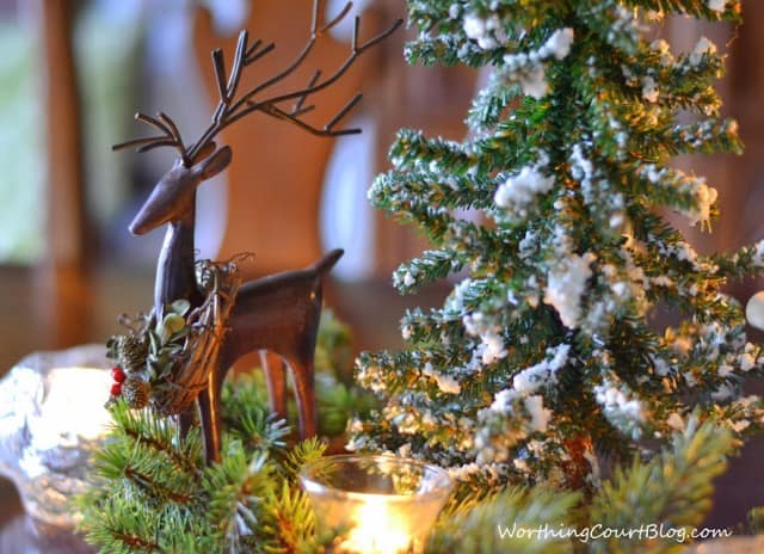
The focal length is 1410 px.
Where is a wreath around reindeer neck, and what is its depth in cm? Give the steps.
Location: (174, 344)
Opposite edges: (128, 404), (247, 254)
Span in pixels = sqrt((247 - 128)^2 + (404 - 254)^2) = 191 px
Physical span: about 9.0 cm
Depth = focal length * physical span / span in pixels = 1410 * 9.0 / 191 = 66.4 cm
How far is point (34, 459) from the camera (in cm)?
77.3
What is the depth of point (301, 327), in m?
0.723
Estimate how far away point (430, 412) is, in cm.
66.6
